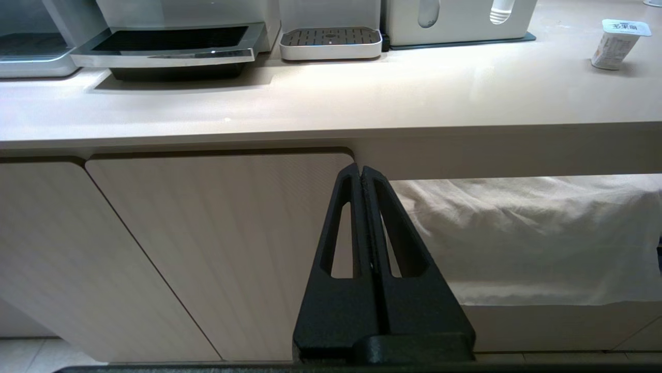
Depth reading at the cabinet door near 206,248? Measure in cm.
64

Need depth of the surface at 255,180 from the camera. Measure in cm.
51

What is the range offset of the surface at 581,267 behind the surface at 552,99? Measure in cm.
30

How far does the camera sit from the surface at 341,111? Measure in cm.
49

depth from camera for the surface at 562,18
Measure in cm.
74

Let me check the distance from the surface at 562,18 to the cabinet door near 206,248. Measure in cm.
91

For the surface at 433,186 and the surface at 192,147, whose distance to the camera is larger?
surface at 433,186

